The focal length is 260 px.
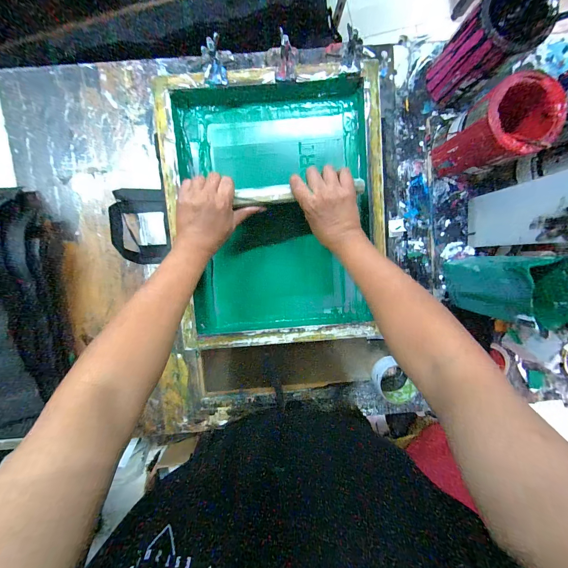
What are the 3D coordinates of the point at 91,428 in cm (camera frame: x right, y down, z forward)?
(-17.5, 13.1, 23.9)

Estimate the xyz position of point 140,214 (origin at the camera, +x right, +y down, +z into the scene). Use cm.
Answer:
(-28.6, -13.8, 52.4)

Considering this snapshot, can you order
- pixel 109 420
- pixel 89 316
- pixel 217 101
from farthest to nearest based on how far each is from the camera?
pixel 89 316 → pixel 217 101 → pixel 109 420

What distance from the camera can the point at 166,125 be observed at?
471 mm

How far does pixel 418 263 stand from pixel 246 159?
407mm

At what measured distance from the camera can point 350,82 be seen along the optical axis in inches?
18.66

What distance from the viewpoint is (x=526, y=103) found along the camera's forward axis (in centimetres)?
37.4

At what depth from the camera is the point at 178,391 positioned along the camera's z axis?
564 mm

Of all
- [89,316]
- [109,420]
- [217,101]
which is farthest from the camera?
[89,316]

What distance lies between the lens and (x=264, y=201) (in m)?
0.418

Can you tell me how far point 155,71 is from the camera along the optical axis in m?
0.503

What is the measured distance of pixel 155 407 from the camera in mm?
561

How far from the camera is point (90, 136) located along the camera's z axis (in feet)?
1.662

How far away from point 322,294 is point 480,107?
389 millimetres

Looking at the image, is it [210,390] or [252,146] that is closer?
[252,146]

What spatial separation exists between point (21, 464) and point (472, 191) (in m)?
0.717

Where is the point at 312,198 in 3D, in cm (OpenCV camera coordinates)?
(4.4, -13.0, 39.9)

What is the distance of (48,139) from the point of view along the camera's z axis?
495 mm

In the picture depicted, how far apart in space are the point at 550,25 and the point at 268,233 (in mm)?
514

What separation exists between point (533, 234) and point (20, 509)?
2.059 ft

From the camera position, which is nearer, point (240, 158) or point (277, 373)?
point (240, 158)

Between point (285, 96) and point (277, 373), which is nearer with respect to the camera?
point (285, 96)

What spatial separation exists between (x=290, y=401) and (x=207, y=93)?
2.026 ft
